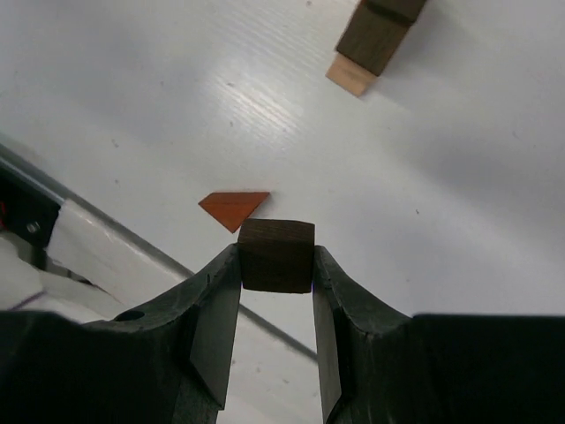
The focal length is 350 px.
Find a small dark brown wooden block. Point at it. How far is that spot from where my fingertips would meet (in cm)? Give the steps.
Where the fingertips would meet: at (277, 253), depth ≈ 14.9 cm
Small dark brown wooden block: at (275, 247), depth ≈ 13.6 cm
Forward = object depth - fingertip depth = 13.6 - 14.9 = -1.3 cm
Right of the fingertips ≈ 0.0 cm
Down from the fingertips ≈ -0.4 cm
Distance = sqrt(forward^2 + right^2 + down^2) = sqrt((-1.3)^2 + 0.0^2 + (-0.4)^2) = 1.4 cm
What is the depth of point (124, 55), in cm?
30.3
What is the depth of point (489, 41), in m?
0.234
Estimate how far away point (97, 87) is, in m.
0.321
